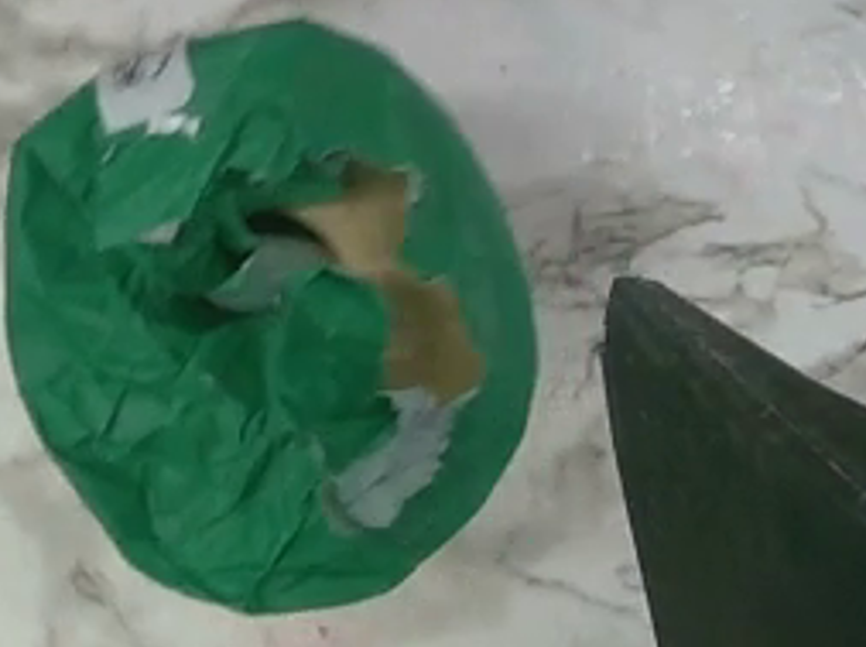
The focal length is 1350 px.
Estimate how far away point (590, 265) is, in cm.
36.6
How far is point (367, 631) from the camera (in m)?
0.366
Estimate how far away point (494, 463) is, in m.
0.249
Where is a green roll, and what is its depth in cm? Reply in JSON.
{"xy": [275, 337], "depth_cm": 23.4}
